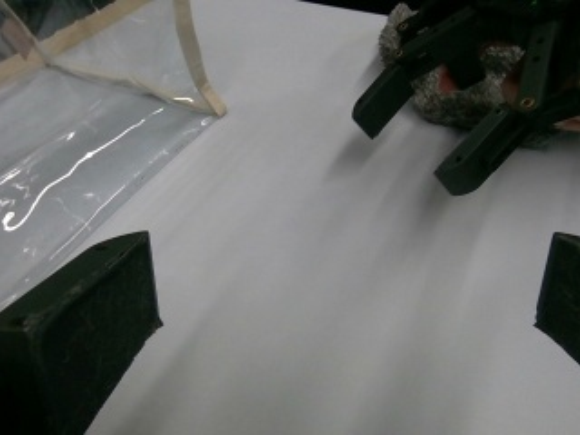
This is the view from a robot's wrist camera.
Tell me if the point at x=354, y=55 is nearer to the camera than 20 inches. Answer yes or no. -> Yes
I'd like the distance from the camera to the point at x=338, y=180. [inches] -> 10.6
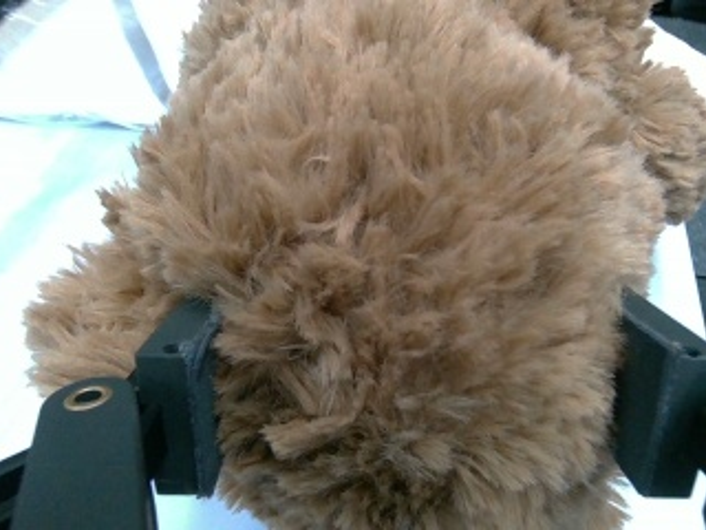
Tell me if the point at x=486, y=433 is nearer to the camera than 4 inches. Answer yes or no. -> Yes
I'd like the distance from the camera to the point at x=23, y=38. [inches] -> 16.2
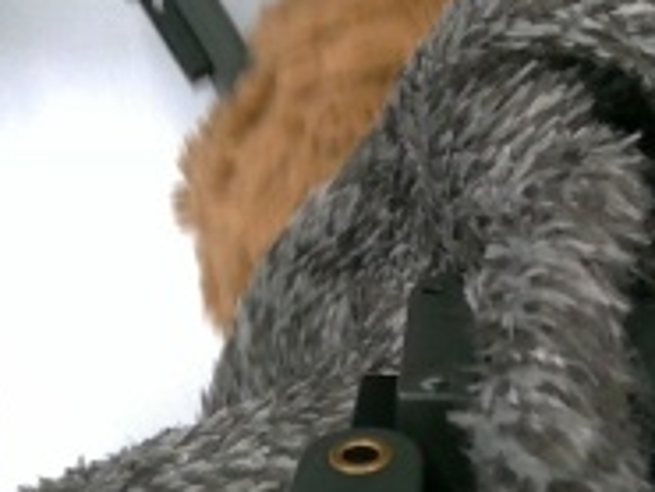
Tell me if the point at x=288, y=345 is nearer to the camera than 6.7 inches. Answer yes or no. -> Yes
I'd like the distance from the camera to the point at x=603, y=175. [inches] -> 3.3
